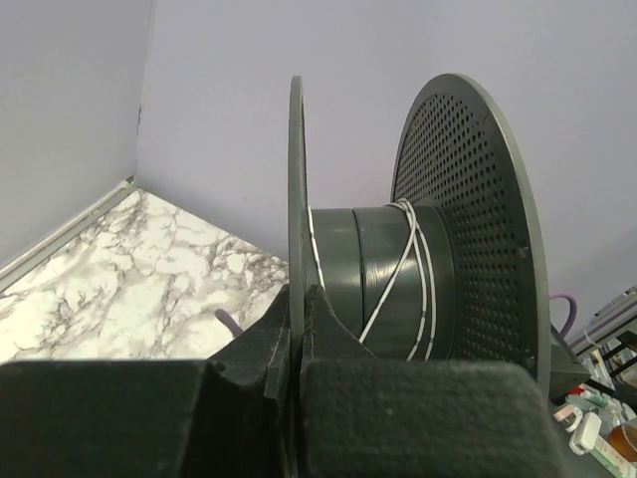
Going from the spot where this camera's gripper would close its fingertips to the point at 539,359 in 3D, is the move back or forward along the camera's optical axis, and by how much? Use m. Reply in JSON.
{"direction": "back", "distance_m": 0.033}

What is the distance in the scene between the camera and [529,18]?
0.552 m

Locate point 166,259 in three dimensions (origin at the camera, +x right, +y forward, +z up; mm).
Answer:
(-301, 756, -30)

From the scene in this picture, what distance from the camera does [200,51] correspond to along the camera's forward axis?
701 millimetres

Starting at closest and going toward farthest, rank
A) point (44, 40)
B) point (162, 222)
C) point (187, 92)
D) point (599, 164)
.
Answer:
point (44, 40) → point (599, 164) → point (187, 92) → point (162, 222)

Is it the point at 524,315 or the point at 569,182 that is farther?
the point at 569,182

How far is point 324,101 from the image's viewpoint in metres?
0.698

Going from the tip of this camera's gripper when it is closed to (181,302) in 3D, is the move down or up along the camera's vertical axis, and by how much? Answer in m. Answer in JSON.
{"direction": "down", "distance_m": 0.087}

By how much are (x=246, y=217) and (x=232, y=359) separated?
2.723 feet

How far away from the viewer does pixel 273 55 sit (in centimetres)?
67.4

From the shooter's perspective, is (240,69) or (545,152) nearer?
(545,152)

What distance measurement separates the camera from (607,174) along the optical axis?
0.649 meters

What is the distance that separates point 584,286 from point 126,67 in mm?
969

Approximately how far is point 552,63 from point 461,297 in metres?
0.583

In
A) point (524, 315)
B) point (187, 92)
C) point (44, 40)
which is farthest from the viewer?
point (187, 92)

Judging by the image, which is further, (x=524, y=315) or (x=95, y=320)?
(x=95, y=320)

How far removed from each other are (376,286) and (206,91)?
700 mm

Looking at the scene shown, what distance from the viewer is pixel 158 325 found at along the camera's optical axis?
0.653 meters

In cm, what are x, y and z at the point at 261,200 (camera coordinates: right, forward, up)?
(-13.3, 85.5, 9.4)

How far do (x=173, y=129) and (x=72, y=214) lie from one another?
25.7cm

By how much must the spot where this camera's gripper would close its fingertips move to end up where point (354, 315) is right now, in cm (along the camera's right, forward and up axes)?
(2.0, 0.8, -1.0)

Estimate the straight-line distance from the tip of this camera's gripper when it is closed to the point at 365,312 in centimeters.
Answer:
2.8

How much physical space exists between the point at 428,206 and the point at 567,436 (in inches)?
36.00

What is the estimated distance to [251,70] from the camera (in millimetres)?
698

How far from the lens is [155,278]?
28.18 inches

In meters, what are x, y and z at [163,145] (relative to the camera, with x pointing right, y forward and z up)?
(-0.341, 0.836, 0.211)

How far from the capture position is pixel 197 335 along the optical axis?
66.9 centimetres
